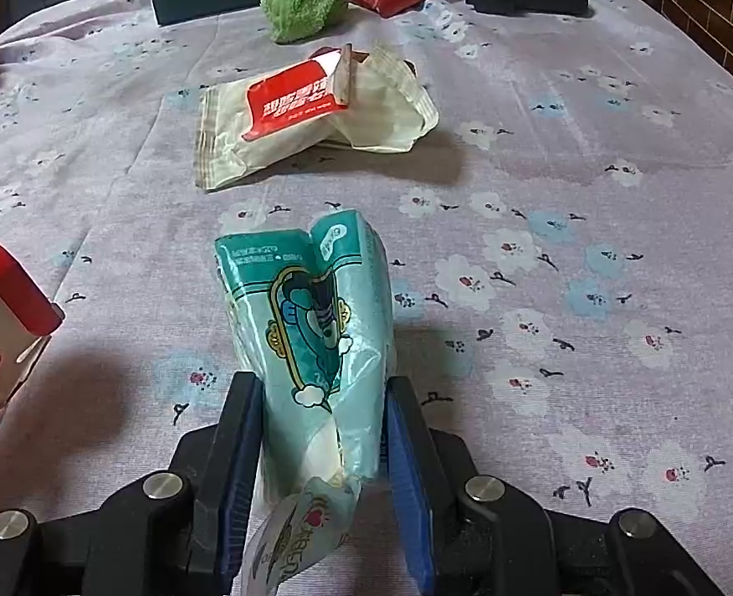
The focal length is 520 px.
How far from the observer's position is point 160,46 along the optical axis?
1.300 ft

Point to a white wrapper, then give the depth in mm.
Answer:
[314,128], 220 mm

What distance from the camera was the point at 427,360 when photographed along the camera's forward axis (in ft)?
0.550

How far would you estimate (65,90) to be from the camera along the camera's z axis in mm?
356

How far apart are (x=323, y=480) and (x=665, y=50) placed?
41.5 centimetres

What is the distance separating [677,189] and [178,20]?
46.9 centimetres

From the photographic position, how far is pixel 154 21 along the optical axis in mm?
461

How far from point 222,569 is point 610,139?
0.269 meters

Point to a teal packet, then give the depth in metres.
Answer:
[319, 331], 0.125 metres

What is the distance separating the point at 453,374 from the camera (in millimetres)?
163

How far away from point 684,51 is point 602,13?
90 mm

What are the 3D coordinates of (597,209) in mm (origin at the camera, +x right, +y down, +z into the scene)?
(104, -37, 212)

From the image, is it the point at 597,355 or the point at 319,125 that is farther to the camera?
the point at 319,125

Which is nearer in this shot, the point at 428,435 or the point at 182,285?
the point at 428,435

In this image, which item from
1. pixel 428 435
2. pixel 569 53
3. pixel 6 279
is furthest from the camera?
pixel 569 53

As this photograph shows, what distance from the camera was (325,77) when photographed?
0.226 meters

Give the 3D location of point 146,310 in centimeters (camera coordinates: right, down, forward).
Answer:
(-8.5, 0.6, 18.7)

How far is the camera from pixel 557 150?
9.61 inches

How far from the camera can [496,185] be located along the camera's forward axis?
22.8cm
